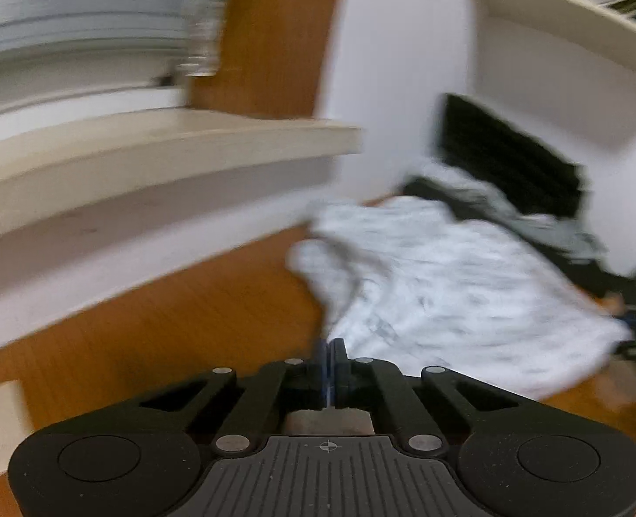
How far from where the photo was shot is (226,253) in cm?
29.0

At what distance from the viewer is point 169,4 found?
197 mm

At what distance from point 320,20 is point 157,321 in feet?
0.887

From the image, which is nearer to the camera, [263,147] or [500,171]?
[263,147]

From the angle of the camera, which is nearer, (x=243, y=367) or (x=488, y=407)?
(x=488, y=407)

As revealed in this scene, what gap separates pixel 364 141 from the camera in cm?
39.9

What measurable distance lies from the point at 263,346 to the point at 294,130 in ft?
0.526

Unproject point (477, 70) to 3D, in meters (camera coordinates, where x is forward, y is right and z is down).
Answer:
(0.642, 0.385, -0.462)

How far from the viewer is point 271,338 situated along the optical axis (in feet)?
0.698

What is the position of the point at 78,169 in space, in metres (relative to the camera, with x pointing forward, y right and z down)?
(0.124, -0.116, -0.043)

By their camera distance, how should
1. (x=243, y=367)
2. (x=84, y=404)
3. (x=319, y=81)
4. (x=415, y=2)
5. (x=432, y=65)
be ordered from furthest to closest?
(x=432, y=65) > (x=415, y=2) > (x=319, y=81) > (x=243, y=367) > (x=84, y=404)

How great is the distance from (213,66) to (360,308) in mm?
227

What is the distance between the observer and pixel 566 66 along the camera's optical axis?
1.654 ft

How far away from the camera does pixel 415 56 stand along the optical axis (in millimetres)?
405

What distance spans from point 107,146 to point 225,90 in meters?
0.133

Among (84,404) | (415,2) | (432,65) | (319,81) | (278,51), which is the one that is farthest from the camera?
(432,65)

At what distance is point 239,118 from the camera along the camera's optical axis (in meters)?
0.238

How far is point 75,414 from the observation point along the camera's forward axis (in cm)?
12.6

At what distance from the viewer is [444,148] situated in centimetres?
53.7

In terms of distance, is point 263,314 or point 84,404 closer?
point 84,404

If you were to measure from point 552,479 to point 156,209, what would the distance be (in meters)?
0.253

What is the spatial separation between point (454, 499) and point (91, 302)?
24.4cm

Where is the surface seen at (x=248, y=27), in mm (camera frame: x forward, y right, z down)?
(209, -56, -181)
